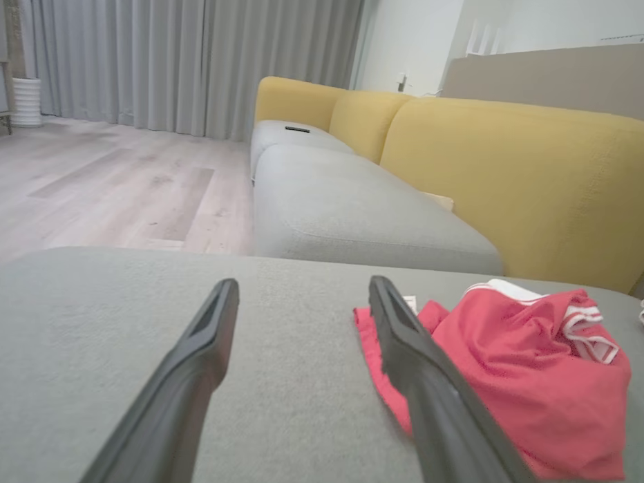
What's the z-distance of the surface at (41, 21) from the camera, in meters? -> Close to 2.887 m.
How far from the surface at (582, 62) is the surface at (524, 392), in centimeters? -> 129.0 cm or so.
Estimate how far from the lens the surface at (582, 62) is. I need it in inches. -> The depth is 43.5 in.
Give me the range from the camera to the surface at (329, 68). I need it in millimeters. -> 3585 mm.
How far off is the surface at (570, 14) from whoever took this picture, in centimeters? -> The depth is 147.6 cm.
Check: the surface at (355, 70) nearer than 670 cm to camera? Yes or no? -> yes
